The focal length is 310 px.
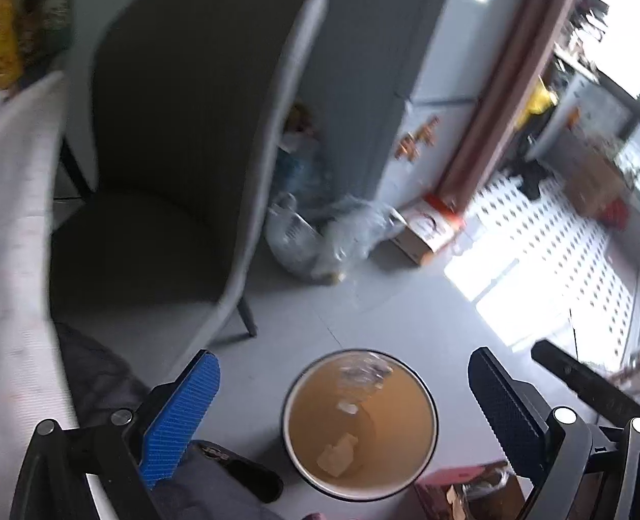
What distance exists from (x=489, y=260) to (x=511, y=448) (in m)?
1.337

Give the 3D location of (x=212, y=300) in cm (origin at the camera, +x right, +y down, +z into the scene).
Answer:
(-16.5, 6.2, 45.7)

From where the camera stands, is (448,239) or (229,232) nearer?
(229,232)

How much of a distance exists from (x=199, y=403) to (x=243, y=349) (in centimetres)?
80.2

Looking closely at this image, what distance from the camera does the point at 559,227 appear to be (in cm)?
152.1

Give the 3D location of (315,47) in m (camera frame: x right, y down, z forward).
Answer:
(-0.027, -0.685, 0.841)

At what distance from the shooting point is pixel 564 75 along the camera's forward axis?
100.7 cm

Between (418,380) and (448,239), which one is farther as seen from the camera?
(448,239)

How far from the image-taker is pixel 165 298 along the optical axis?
0.444 m

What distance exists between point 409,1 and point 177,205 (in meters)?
0.694

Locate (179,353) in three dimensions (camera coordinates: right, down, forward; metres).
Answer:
(-0.203, 0.133, 0.404)

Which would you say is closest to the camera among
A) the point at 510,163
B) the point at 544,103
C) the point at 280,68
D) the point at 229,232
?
the point at 280,68

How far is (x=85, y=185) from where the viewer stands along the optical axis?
760 millimetres

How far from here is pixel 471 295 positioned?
109.2cm

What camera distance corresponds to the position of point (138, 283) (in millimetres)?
450

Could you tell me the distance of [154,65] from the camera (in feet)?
1.323

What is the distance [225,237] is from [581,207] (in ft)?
7.961

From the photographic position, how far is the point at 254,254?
1.043 m

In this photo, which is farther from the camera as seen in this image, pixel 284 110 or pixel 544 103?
pixel 544 103

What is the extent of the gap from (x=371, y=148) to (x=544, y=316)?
3.338 ft

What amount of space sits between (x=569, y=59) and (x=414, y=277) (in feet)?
4.728

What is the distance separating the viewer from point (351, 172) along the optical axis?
0.974 m

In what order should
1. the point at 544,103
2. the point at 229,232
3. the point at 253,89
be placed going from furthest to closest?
1. the point at 544,103
2. the point at 229,232
3. the point at 253,89
